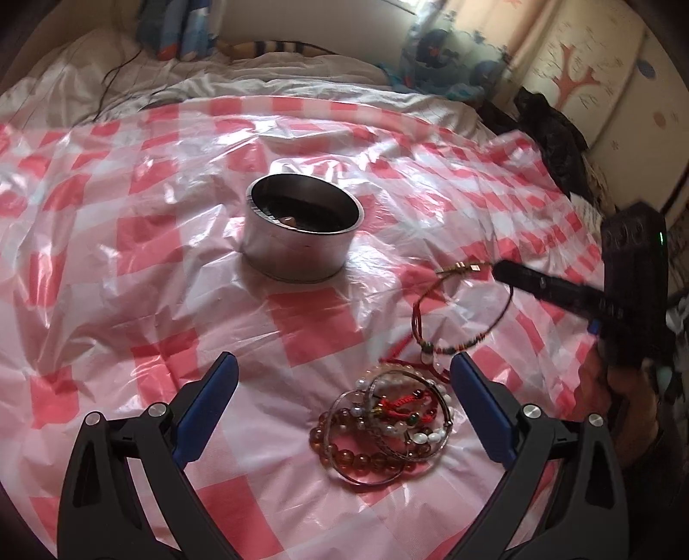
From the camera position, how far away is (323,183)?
244mm

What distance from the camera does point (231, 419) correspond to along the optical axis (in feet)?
0.429

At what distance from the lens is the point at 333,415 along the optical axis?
155mm

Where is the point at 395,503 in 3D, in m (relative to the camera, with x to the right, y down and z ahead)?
(0.033, 0.136, 0.117)

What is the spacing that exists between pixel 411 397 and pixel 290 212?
190 millimetres

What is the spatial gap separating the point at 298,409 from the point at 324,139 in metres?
0.365

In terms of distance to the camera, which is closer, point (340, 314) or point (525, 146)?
point (340, 314)

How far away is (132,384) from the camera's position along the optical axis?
0.393 feet

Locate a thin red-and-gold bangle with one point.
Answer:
(463, 308)

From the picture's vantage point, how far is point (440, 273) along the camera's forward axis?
0.858 feet

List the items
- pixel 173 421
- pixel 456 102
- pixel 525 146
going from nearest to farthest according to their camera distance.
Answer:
pixel 173 421 < pixel 525 146 < pixel 456 102

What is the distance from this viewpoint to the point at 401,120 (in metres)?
0.508

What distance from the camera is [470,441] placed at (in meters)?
0.152

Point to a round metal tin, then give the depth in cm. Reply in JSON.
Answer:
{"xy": [302, 235], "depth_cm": 17.7}

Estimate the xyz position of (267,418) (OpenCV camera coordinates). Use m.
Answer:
(-0.046, 0.084, 0.142)

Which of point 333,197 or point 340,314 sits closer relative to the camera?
point 340,314

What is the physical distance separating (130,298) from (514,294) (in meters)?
0.406

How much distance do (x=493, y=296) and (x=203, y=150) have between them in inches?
14.99

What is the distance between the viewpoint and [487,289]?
0.869 ft
